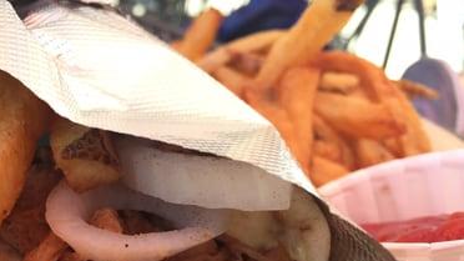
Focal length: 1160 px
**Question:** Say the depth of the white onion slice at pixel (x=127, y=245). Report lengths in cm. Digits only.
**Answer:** 23.7

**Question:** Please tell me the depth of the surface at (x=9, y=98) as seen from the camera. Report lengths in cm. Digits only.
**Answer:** 24.4

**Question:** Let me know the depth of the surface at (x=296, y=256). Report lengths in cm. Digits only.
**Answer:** 26.4

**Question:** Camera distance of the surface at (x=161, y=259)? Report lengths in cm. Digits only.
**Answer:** 24.1

